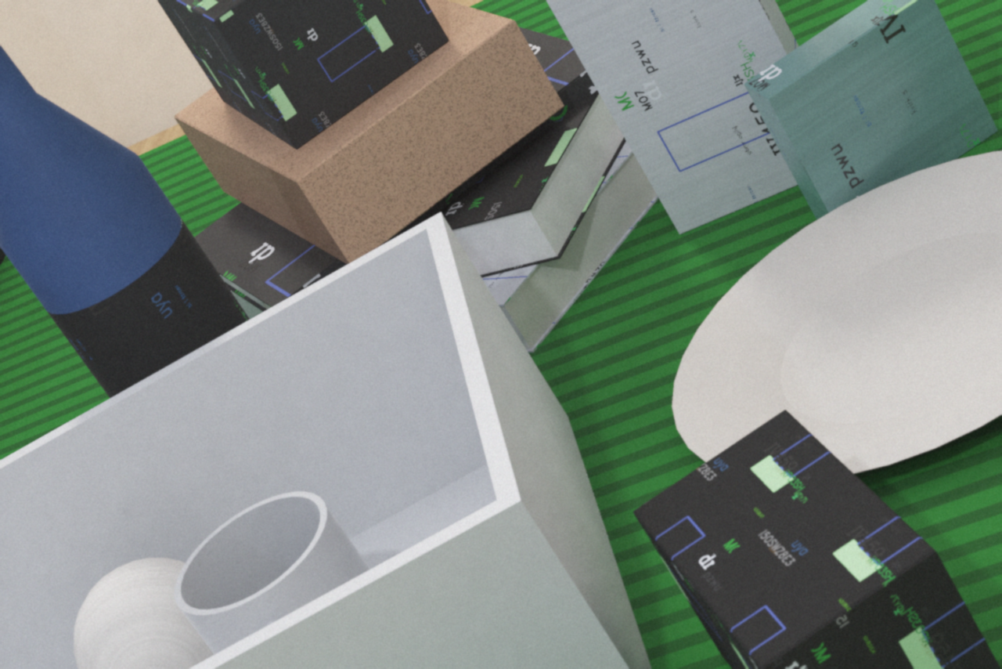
1. Compute the norm of the vector from the box @ 870,102 to the point at 623,576. [meters] Digits only.
0.264
2. Compute the norm of the vector from the point at 874,127 to the point at 556,477. [meters] Digits only.
0.260
3. Compute the norm of the vector from the point at 448,2 to the point at 674,117. [meters] Digits only.
0.155
4. Compute the norm of the vector from the point at 236,285 to the point at 462,0. [meters] Digits only.
2.334
5. Checking: how far is the box @ 870,102 from my camera right now? [meters] Digits only.
1.124
6. How far is the point at 674,117 from where the picture was taken? [meters] Digits only.
1.192
